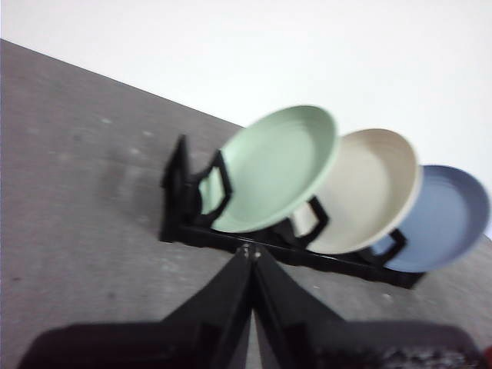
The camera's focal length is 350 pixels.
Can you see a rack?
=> yes
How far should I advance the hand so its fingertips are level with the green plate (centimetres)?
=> 31.7
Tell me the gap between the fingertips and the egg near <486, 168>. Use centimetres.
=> no egg in this image
